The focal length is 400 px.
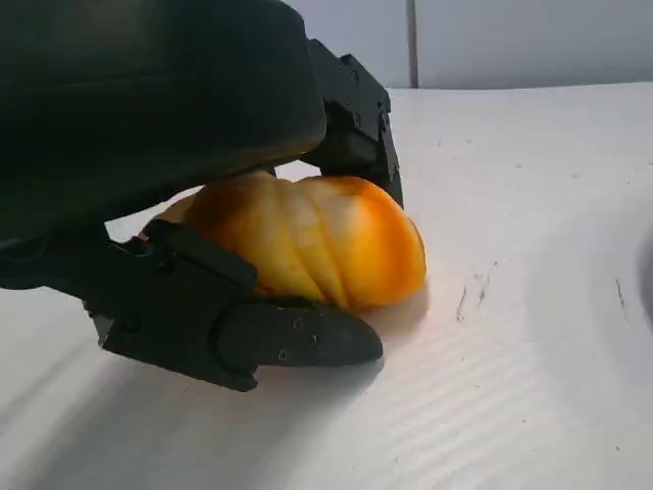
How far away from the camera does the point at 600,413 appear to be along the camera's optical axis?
111 mm

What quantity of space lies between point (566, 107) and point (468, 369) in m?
0.289

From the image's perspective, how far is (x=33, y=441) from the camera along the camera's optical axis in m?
0.133

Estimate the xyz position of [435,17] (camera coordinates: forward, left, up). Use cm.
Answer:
(38.5, -10.0, 22.2)

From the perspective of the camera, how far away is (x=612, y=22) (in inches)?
13.42

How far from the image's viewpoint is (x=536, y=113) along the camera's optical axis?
0.323 meters

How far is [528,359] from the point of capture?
12.8 centimetres

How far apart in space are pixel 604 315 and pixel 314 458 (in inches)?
4.33

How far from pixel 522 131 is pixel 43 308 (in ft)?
1.058

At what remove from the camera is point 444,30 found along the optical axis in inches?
15.39

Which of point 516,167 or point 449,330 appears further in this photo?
point 516,167

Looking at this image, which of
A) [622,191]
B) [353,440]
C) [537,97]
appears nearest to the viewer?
[353,440]

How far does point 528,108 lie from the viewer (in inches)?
13.24

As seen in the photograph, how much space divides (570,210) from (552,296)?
0.229ft

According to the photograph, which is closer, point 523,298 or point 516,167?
point 523,298

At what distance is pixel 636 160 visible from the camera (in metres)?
0.233

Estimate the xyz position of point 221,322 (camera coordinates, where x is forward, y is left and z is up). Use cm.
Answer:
(8.9, 2.4, -1.7)

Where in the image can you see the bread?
[315,245]
